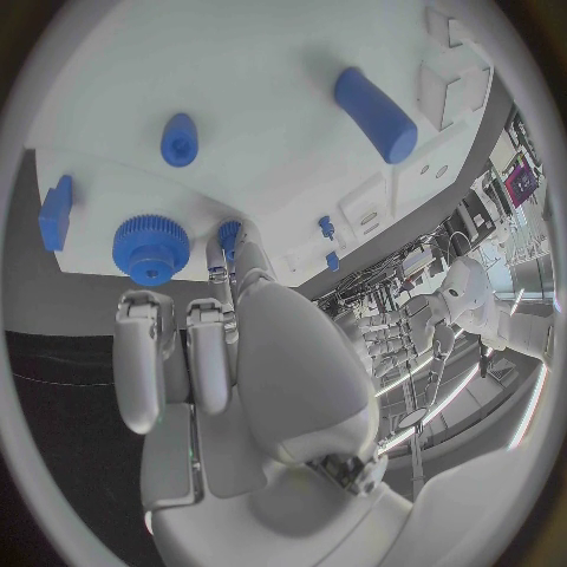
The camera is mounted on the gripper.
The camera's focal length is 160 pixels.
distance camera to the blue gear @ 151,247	3.5 in.
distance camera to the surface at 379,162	4.4 in.
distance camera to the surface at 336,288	24.7 in.
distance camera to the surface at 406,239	15.8 in.
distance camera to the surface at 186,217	3.9 in.
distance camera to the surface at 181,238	4.0 in.
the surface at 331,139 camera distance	3.1 in.
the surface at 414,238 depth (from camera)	16.7 in.
